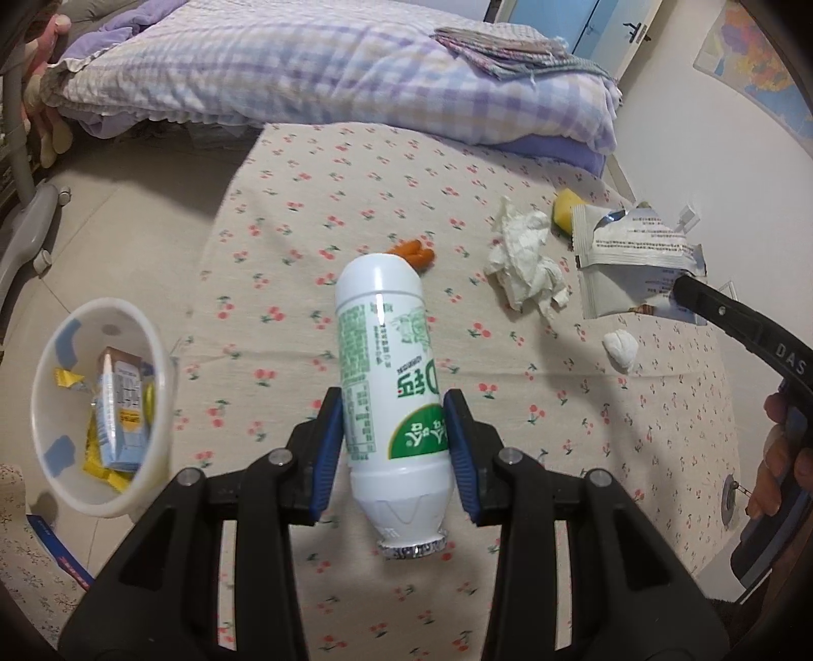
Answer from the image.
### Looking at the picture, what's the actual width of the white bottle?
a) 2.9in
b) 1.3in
b

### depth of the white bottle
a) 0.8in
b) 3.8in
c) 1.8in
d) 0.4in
b

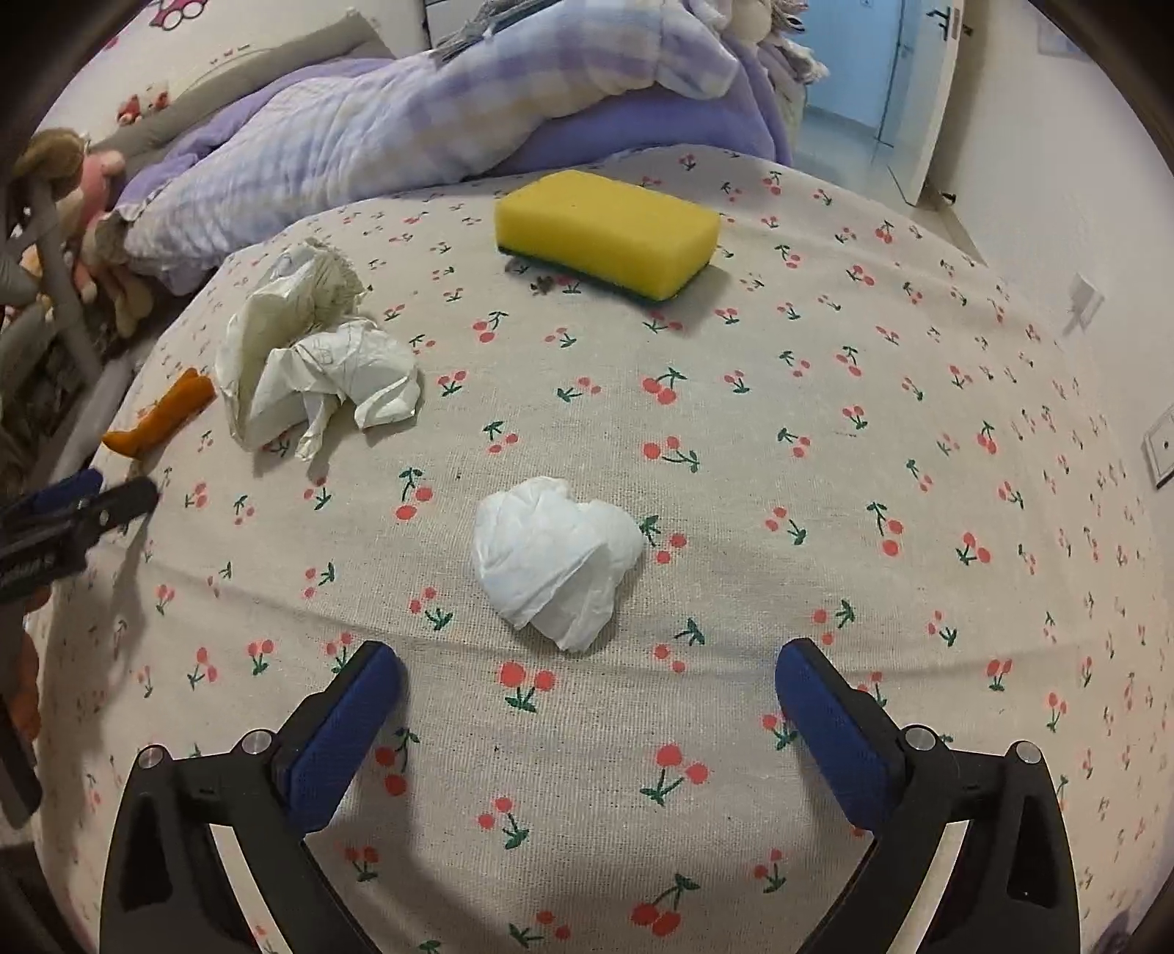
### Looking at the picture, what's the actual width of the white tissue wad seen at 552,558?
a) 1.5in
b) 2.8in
a

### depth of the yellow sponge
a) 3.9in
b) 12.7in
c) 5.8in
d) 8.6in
c

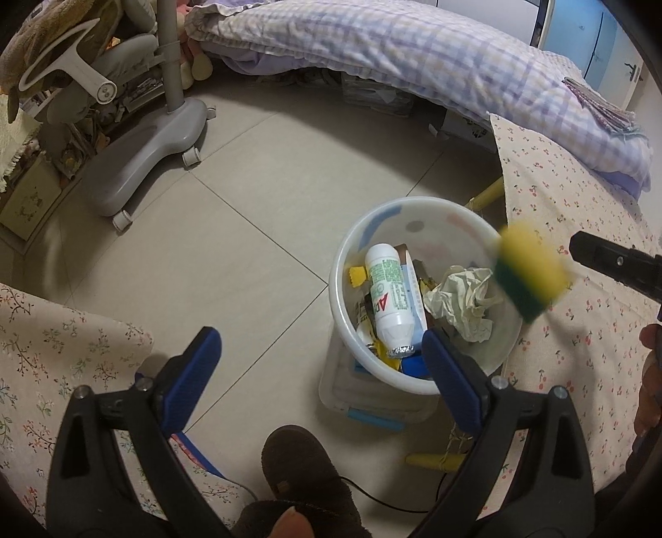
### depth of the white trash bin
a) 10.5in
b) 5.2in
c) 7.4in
a

